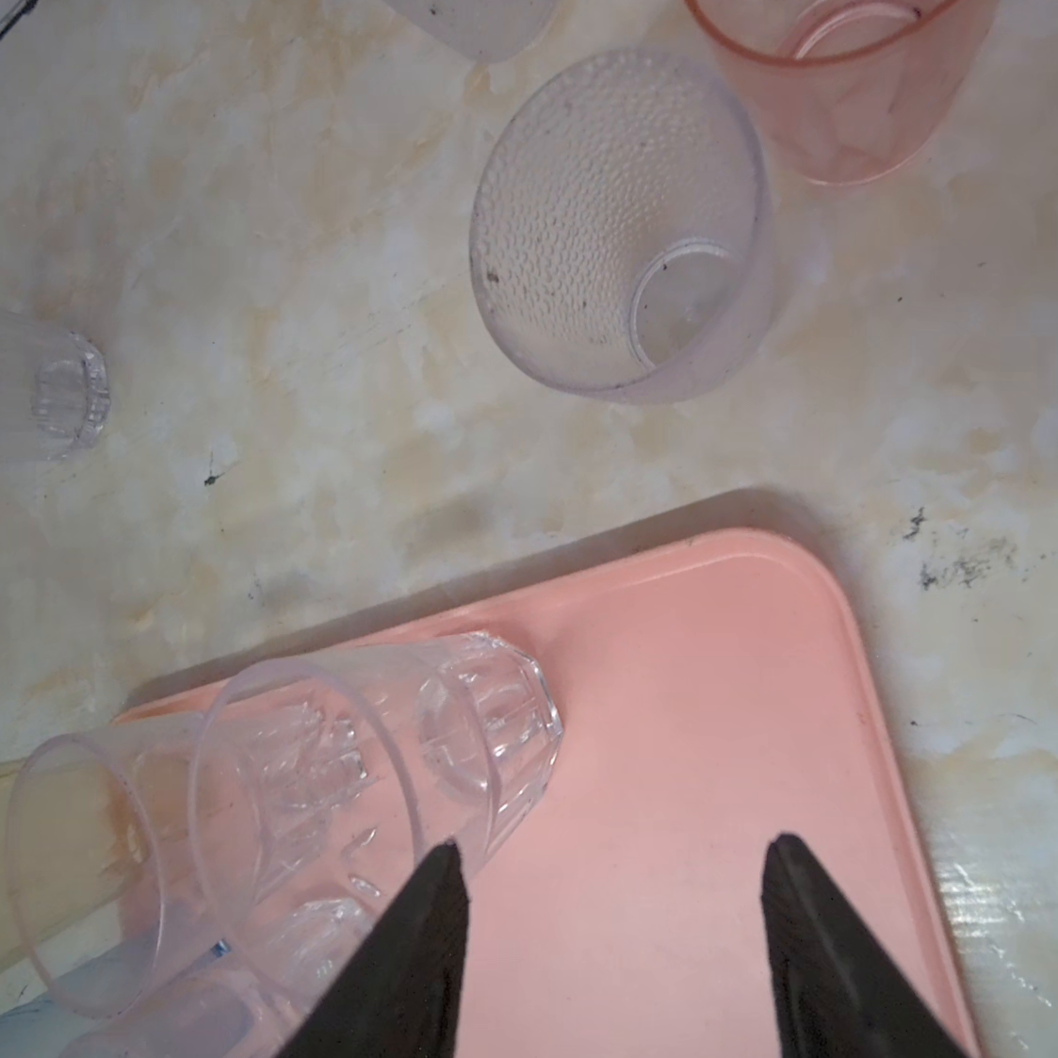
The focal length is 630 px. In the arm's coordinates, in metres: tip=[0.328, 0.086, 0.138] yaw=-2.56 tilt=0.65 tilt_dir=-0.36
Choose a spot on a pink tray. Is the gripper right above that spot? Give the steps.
Pink tray: pixel (698, 651)
Going straight down, the gripper lands at: (760, 693)
Error right in the picture ≈ -0.021 m
Error up in the picture ≈ 0.012 m
Picture right, in the arm's axes = (cos(yaw), sin(yaw)) = (cos(-2.56), sin(-2.56)) = (-0.836, -0.549)
Picture up, in the arm's axes = (-sin(yaw), cos(yaw)) = (0.549, -0.836)
Move = error right × picture right + error up × picture up = -0.021 × (-0.836, -0.549) + 0.012 × (0.549, -0.836) = (0.024, 0.001) m
New position = tip + move = (0.328, 0.086) + (0.024, 0.001) = (0.352, 0.087) m
Distance to move = √(0.024² + 0.001²) = 0.024 m
Lined up (within 0.02 m)? 0.024 ≥ 0.02, so no
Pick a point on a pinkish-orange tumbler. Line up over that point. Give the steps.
Pinkish-orange tumbler: pixel (799, 27)
Going straight down, the gripper lands at: (760, 693)
Error right in the picture ≈ 0.017 m
Error up in the picture ≈ 0.198 m
Picture right, in the arm's axes = (cos(yaw), sin(yaw)) = (cos(-2.56), sin(-2.56)) = (-0.836, -0.549)
Picture up, in the arm's axes = (-sin(yaw), cos(yaw)) = (0.549, -0.836)
Move = error right × picture right + error up × picture up = 0.017 × (-0.836, -0.549) + 0.198 × (0.549, -0.836) = (0.094, -0.175) m
New position = tip + move = (0.328, 0.086) + (0.094, -0.175) = (0.422, -0.089) m
Distance to move = √(0.094² + (-0.175)²) = 0.199 m
Lined up before moving (within 0.02 m)? 0.199 ≥ 0.02, so no
